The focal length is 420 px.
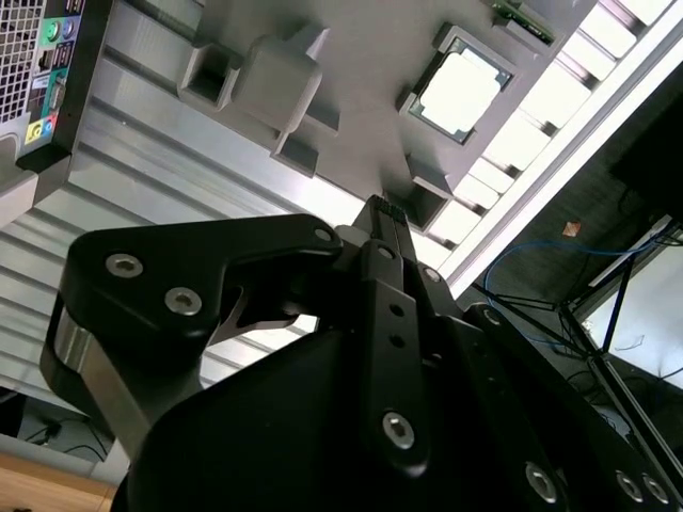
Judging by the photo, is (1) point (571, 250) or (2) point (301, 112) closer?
(2) point (301, 112)

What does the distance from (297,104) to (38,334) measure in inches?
16.65

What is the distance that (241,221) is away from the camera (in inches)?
4.15

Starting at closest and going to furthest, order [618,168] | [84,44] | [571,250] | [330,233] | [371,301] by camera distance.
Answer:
[371,301] → [330,233] → [84,44] → [618,168] → [571,250]

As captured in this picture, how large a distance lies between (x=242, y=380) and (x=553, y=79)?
1.036ft

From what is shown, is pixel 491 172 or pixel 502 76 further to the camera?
pixel 491 172

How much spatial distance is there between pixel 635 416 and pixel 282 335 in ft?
3.38

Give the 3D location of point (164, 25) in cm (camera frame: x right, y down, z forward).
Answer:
(-11.8, -15.4, 28.2)

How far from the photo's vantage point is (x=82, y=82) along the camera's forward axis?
286 millimetres

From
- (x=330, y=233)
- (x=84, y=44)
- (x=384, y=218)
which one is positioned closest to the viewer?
(x=330, y=233)

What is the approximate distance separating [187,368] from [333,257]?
50 mm

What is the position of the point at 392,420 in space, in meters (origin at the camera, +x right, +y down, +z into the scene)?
(0.008, 0.026, 0.066)

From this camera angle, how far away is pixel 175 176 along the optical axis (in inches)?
13.36

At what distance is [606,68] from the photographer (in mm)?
292

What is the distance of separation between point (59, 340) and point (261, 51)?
0.12m

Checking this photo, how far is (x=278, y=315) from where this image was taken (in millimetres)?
119

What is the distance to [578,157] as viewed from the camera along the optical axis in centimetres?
32.5

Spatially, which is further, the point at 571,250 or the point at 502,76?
the point at 571,250

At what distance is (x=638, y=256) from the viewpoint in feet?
3.96

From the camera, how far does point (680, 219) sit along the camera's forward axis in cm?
98.3

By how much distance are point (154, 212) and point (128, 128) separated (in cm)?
7.1

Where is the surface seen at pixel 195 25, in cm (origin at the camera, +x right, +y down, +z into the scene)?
(-9.7, -15.4, 28.1)

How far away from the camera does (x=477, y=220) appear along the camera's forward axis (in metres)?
0.36
